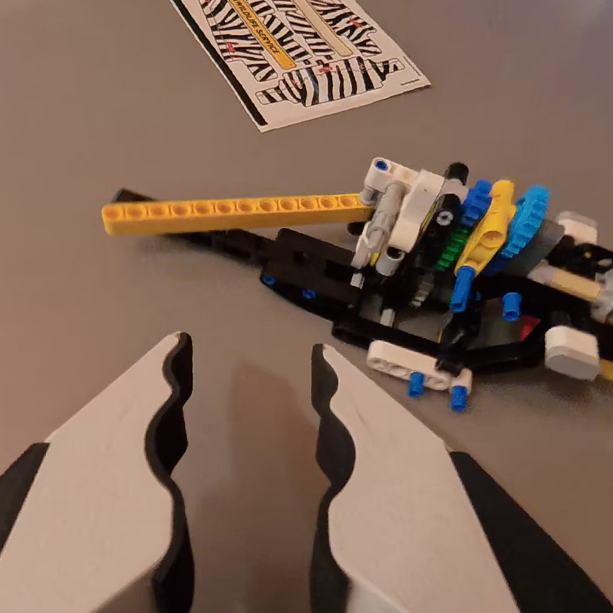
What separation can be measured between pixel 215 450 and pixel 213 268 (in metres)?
0.075

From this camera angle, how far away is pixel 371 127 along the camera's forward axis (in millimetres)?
269

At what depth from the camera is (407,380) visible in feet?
0.625

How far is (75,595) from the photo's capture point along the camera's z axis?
0.192 ft

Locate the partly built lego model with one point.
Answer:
(438, 265)

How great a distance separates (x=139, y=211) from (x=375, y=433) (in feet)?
0.402

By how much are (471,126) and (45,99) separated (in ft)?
0.682

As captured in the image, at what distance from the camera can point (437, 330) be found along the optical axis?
211 millimetres

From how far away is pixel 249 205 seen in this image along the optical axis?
0.190m

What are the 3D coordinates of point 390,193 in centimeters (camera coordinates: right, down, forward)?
(2.7, -3.5, 18.2)

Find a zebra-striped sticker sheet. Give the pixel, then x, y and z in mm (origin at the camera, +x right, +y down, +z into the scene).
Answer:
(278, 23), at (-17, -146, 297)

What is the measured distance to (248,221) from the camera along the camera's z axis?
0.624ft

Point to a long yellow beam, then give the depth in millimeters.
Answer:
(233, 211), 187 millimeters

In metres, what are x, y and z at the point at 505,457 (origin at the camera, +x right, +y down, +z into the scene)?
(0.074, 0.058, 0.186)

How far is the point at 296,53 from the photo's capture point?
28.6 cm

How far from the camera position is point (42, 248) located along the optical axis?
0.185m
